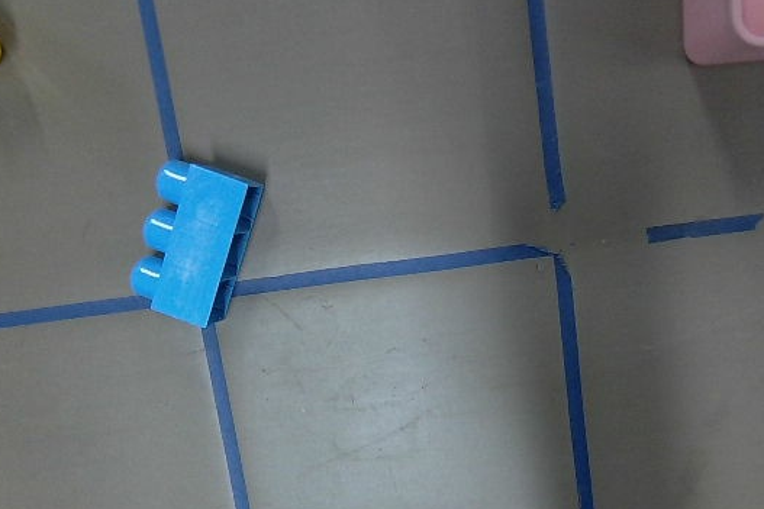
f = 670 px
[request] What is the true length of the blue block, not its size in pixels?
[reply] 9.3 cm
[request] please estimate depth for the blue block
[reply] 40.9 cm
